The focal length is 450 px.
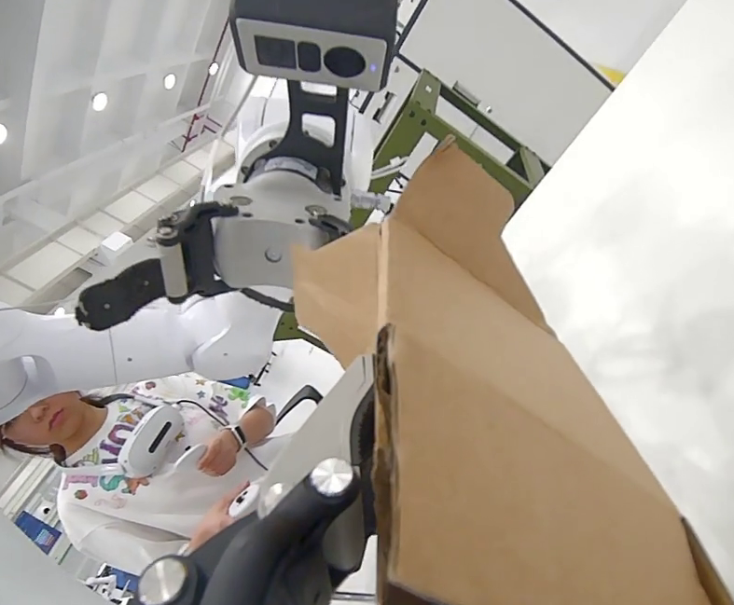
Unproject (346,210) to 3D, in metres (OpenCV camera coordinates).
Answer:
(-0.011, -0.052, 0.254)

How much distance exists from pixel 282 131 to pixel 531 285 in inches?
11.27

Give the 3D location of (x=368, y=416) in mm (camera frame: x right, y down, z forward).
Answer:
(0, 26, 102)

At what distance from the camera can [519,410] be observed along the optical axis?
9.3 centimetres

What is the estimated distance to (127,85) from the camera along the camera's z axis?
5591mm

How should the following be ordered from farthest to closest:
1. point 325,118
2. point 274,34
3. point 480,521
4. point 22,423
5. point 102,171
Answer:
point 102,171 → point 22,423 → point 325,118 → point 274,34 → point 480,521

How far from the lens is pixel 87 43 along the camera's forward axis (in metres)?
4.80

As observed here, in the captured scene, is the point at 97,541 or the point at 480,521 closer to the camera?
the point at 480,521

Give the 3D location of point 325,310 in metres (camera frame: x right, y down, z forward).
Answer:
(-0.015, 0.003, 0.164)

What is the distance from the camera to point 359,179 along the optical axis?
12.84 inches

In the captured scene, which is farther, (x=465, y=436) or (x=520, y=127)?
(x=520, y=127)

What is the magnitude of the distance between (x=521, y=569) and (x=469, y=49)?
4.720 ft

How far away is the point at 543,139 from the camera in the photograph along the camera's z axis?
1243 millimetres

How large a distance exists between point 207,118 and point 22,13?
2.84 metres

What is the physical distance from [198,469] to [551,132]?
4.019ft

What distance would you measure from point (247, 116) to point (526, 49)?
113.5 centimetres

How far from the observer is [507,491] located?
0.07 metres

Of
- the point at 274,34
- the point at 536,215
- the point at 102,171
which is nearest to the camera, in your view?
the point at 274,34

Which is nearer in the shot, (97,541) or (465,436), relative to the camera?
(465,436)

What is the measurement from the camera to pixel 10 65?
4417 mm

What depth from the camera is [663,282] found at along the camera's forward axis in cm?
28.8

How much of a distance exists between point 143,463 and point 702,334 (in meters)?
0.94

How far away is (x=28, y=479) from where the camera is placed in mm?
4589
